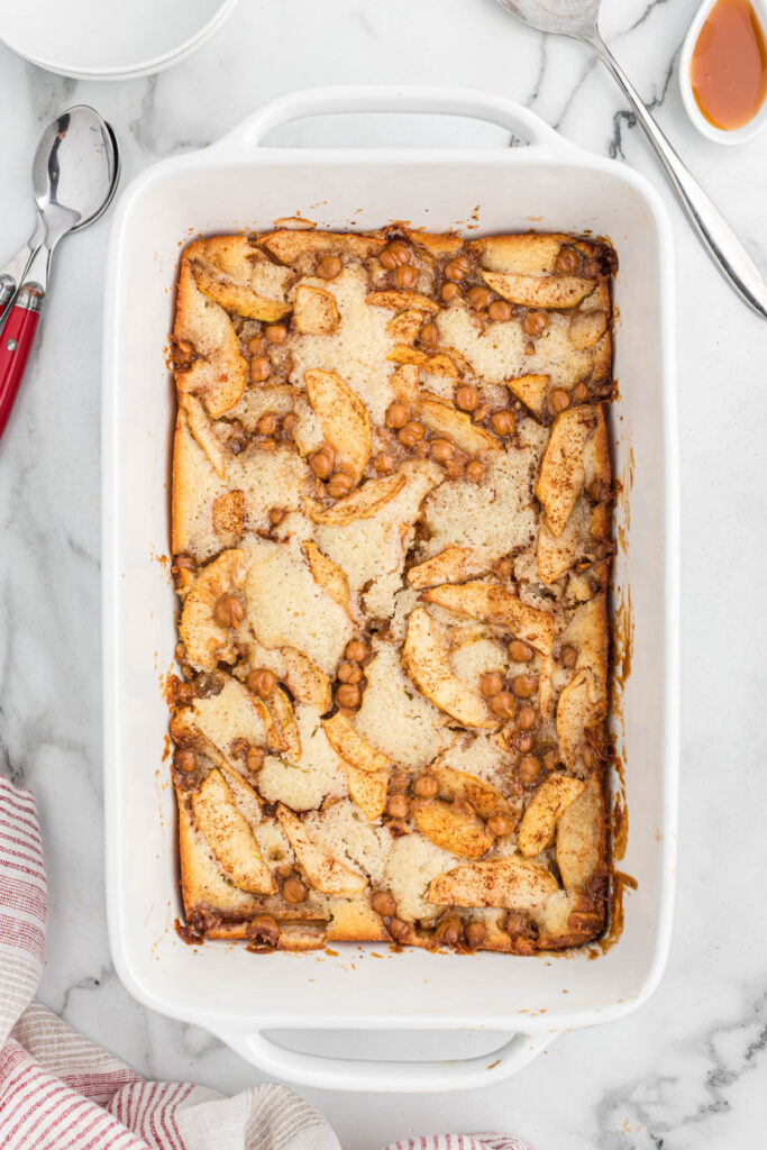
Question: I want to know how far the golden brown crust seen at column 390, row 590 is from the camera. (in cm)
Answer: 57.9 centimetres

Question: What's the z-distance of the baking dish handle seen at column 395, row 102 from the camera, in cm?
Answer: 52.6 centimetres

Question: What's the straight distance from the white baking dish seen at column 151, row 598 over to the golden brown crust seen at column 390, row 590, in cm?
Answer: 9.6 centimetres

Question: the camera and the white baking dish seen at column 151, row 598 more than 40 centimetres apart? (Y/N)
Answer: Y

